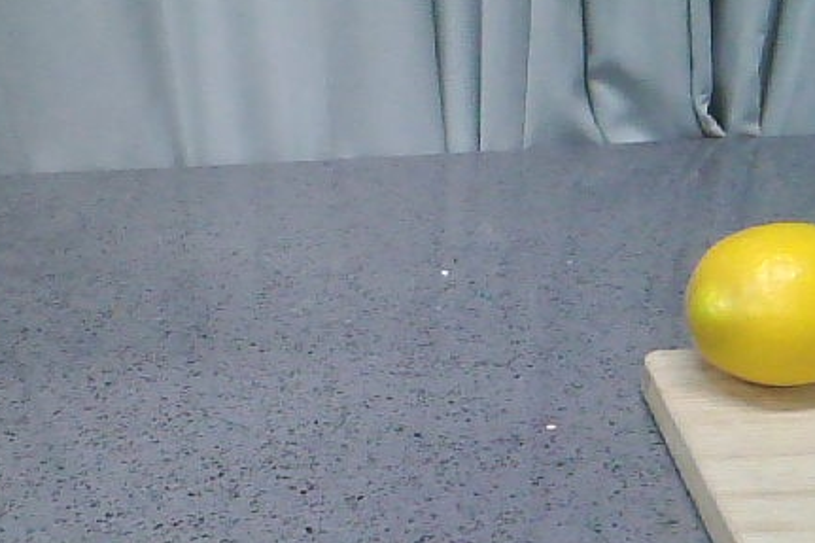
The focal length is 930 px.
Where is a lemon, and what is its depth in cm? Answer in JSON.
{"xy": [791, 301], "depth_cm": 34.1}
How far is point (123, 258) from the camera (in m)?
0.568
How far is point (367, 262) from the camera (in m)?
0.546
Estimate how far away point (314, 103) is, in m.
0.683
